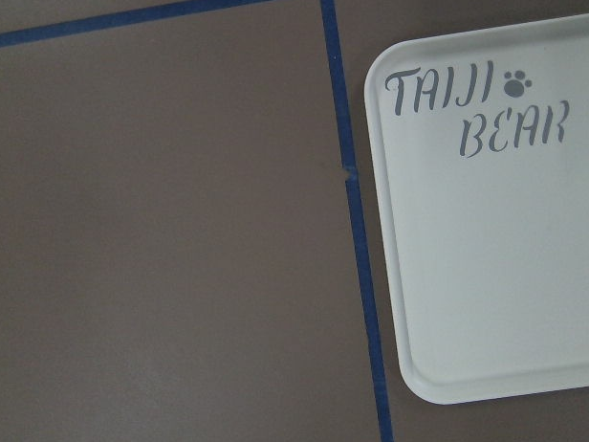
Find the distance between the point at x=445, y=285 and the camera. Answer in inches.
13.2in
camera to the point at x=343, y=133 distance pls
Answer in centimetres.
32.9cm
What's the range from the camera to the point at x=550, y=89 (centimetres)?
31.8cm
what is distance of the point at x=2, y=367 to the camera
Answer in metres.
0.358m
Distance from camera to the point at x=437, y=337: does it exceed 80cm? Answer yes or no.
no
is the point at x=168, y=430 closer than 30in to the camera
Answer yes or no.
yes
